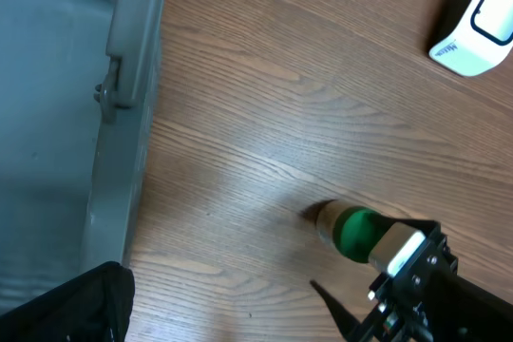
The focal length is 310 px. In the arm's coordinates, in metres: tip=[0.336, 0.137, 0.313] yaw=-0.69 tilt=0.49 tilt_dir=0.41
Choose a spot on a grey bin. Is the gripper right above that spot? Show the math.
Grey bin: at (60, 143)
Where the gripper would land: (219, 190)
Gap right in the picture ≈ -0.185 m
Gap up in the picture ≈ 0.057 m
Picture right, in the arm's axes = (cos(yaw), sin(yaw)) = (cos(-0.69), sin(-0.69)) = (0.771, -0.637)
Picture up, in the arm's axes = (-sin(yaw), cos(yaw)) = (0.637, 0.771)
Move = gap right × picture right + gap up × picture up = -0.185 × (0.771, -0.637) + 0.057 × (0.637, 0.771) = (-0.106, 0.162) m
Goal = tip + move = (0.336, 0.137) + (-0.106, 0.162) = (0.230, 0.299) m
Length of the move = √((-0.106)² + 0.162²) = 0.194 m
Lined up (within 0.02 m)? 0.194 ≥ 0.02, so no
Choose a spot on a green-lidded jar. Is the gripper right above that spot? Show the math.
Green-lidded jar: at (353, 227)
Where the gripper would land: (219, 190)
Gap right in the picture ≈ 0.149 m
Gap up in the picture ≈ -0.038 m
Picture right, in the arm's axes = (cos(yaw), sin(yaw)) = (cos(-0.69), sin(-0.69)) = (0.771, -0.637)
Picture up, in the arm's axes = (-sin(yaw), cos(yaw)) = (0.637, 0.771)
Move = gap right × picture right + gap up × picture up = 0.149 × (0.771, -0.637) + (-0.038) × (0.637, 0.771) = (0.091, -0.124) m
Goal = tip + move = (0.336, 0.137) + (0.091, -0.124) = (0.427, 0.013) m
Length of the move = √(0.091² + (-0.124)²) = 0.154 m
Lined up (within 0.02 m)? 0.154 ≥ 0.02, so no
